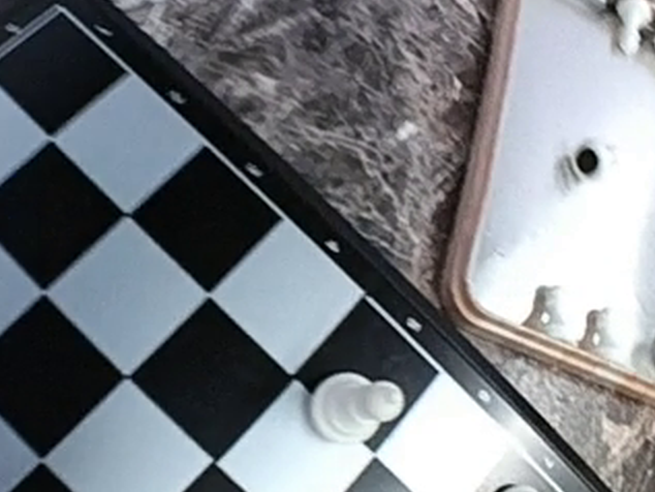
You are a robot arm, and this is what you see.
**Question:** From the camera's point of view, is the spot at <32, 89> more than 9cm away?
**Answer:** Yes.

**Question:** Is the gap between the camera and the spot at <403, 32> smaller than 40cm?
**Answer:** Yes.

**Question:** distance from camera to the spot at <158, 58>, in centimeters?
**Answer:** 20.5

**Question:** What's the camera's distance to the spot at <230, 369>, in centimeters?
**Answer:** 18.8

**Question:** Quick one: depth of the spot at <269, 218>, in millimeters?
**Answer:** 203

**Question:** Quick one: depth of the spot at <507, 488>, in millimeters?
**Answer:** 204

